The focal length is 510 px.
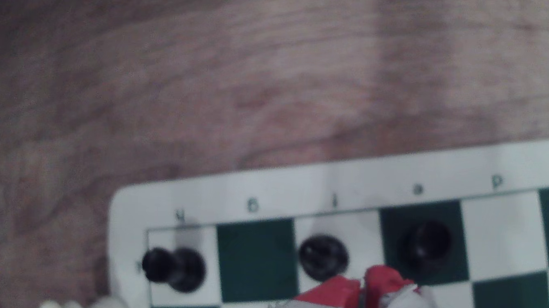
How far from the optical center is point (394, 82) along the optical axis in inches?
9.29

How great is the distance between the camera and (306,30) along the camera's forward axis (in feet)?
0.84

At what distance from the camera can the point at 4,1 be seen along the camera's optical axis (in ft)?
1.09

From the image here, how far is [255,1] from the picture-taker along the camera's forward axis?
268mm

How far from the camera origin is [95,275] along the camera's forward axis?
0.799 ft

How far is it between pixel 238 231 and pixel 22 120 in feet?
0.56

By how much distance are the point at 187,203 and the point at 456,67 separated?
0.15 meters

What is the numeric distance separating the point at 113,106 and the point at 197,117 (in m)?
0.06

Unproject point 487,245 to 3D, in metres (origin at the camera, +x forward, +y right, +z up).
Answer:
(0.203, 0.093, -0.040)

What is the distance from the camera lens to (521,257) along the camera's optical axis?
198mm

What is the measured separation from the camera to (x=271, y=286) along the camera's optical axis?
0.22 metres

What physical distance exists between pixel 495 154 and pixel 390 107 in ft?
0.18

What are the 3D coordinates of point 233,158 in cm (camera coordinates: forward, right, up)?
(24.4, -2.0, -0.2)

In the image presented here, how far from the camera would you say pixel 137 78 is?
272 millimetres

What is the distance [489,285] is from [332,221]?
0.251 feet

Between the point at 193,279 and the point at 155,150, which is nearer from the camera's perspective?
the point at 193,279

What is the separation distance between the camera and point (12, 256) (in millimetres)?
260

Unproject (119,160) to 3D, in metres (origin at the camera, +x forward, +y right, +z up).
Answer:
(0.259, -0.083, -0.003)

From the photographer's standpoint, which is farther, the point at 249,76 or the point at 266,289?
the point at 249,76

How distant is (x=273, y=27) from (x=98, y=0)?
0.13 m

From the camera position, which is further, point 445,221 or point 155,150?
point 155,150
